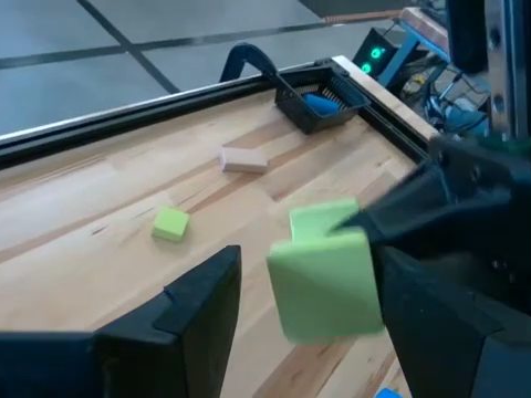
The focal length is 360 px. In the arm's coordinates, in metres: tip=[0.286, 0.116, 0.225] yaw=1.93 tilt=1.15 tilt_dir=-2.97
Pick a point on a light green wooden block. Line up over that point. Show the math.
Light green wooden block: pixel (325, 281)
Where the gripper would land: (314, 264)
Offset right in the image ~ 0.004 m
Offset up in the image ~ -0.005 m
Image right, in the arm's axes = (cos(yaw), sin(yaw)) = (cos(1.93), sin(1.93)) = (-0.352, 0.936)
Image up, in the arm's axes = (-sin(yaw), cos(yaw)) = (-0.936, -0.352)
Move = offset right * image right + offset up * image up = 0.004 * (-0.352, 0.936) + (-0.005) * (-0.936, -0.352) = (0.003, 0.006) m
Target = tip + move = (0.286, 0.116) + (0.003, 0.006) = (0.289, 0.122) m
Length of the move = sqrt(0.003**2 + 0.006**2) = 0.007 m
Lined up before moving (within 0.02 m)? 0.007 < 0.02, so yes
